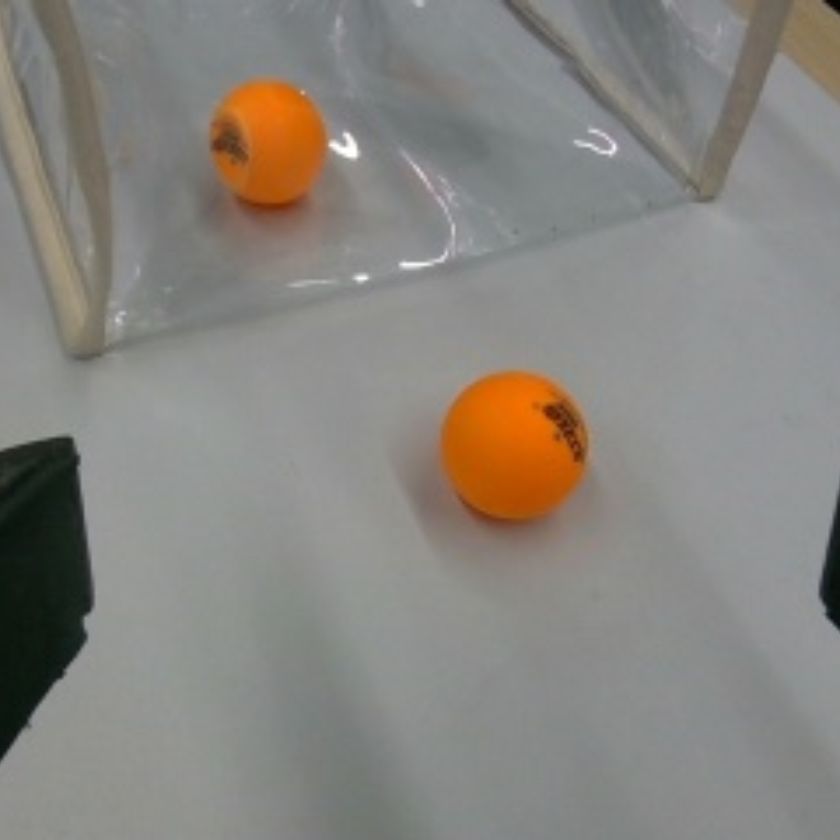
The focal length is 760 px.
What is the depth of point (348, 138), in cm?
29.8
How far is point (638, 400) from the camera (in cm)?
24.3
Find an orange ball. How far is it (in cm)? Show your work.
Position in the image: (512, 425)
Edges: (514, 372), (514, 519)
Apparent size = 519 - 372 = 147 px
True size ≈ 3.8 cm
Depth = focal length · true size / apparent size = 760 · 3.8 / 147 = 19.6 cm
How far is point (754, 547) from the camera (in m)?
0.218
